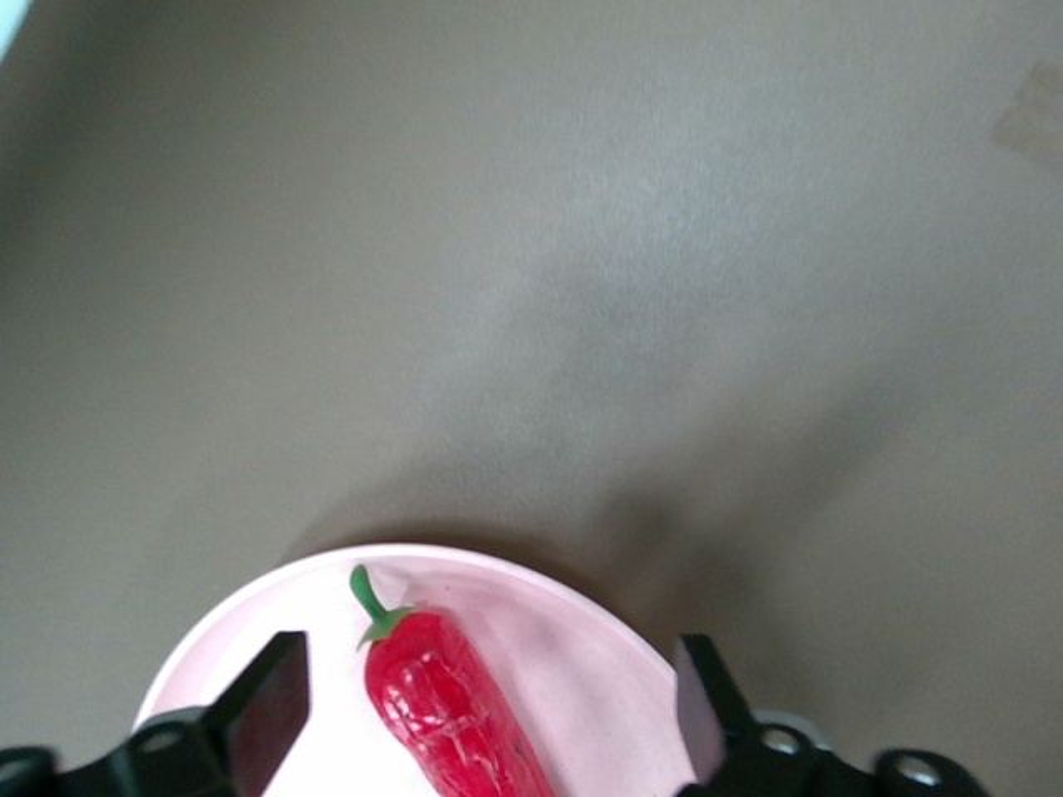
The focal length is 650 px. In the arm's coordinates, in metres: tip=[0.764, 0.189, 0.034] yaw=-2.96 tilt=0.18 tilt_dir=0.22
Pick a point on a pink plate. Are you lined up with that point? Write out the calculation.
Pink plate: pixel (600, 641)
Where the gripper would land: (518, 605)
Offset right in the picture ~ 0.025 m
Offset up in the picture ~ -0.009 m
Picture right, in the arm's axes = (cos(yaw), sin(yaw)) = (cos(-2.96), sin(-2.96)) = (-0.984, -0.181)
Picture up, in the arm's axes = (-sin(yaw), cos(yaw)) = (0.181, -0.984)
Move = offset right * picture right + offset up * picture up = 0.025 * (-0.984, -0.181) + (-0.009) * (0.181, -0.984) = (-0.026, 0.004) m
Goal = tip + move = (0.764, 0.189) + (-0.026, 0.004) = (0.738, 0.193) m
Distance to move = sqrt((-0.026)**2 + 0.004**2) = 0.026 m
Lined up (within 0.02 m)? 0.026 >= 0.02, so no
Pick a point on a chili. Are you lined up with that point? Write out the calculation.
Chili: pixel (445, 708)
Where the gripper would land: (518, 605)
Offset right in the picture ~ -0.018 m
Offset up in the picture ~ -0.025 m
Picture right, in the arm's axes = (cos(yaw), sin(yaw)) = (cos(-2.96), sin(-2.96)) = (-0.984, -0.181)
Picture up, in the arm's axes = (-sin(yaw), cos(yaw)) = (0.181, -0.984)
Move = offset right * picture right + offset up * picture up = -0.018 * (-0.984, -0.181) + (-0.025) * (0.181, -0.984) = (0.013, 0.028) m
Goal = tip + move = (0.764, 0.189) + (0.013, 0.028) = (0.777, 0.217) m
Distance to move = sqrt(0.013**2 + 0.028**2) = 0.031 m
Lined up (within 0.02 m)? 0.031 >= 0.02, so no
